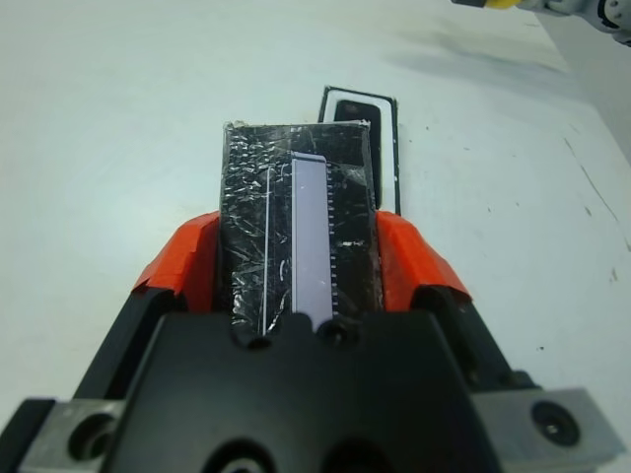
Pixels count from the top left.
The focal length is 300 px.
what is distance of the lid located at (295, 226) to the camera 10.9 centimetres
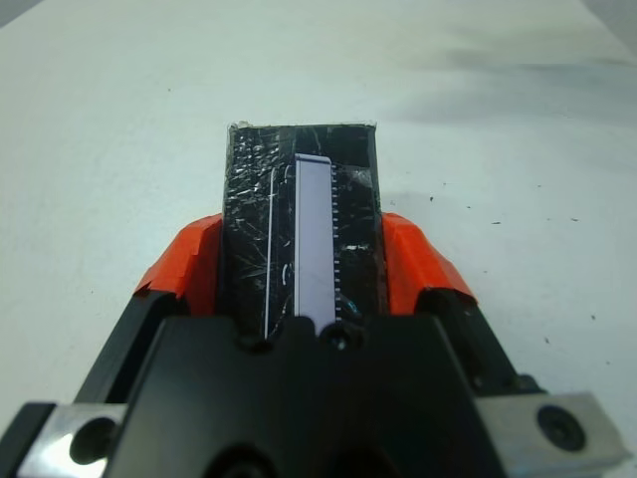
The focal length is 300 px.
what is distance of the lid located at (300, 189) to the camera 11.4 centimetres
